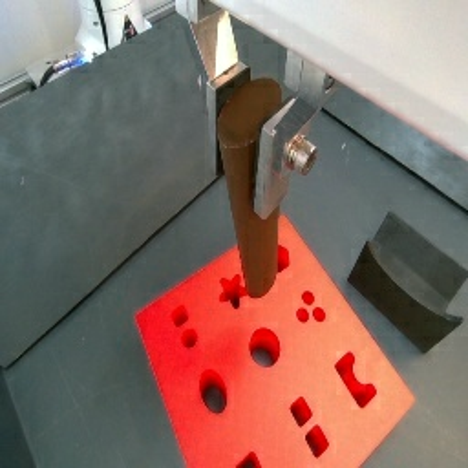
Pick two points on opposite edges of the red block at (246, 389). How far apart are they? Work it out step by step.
True size ≈ 22.5 cm
Edges: (178, 436), (355, 316)
Size in the image = √((355 − 178)² + (436 − 316)²) = 214 px
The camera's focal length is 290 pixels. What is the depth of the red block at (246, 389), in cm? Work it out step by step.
Depth = focal length × true size / size in the image = 290 × 22.5 / 214 = 30.5 cm
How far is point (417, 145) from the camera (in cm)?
51.0
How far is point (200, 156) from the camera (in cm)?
48.8
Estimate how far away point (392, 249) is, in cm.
43.7
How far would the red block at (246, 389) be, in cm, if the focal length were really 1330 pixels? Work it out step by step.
Depth = focal length × true size / size in the image = 1330 × 22.5 / 214 = 139.8 cm
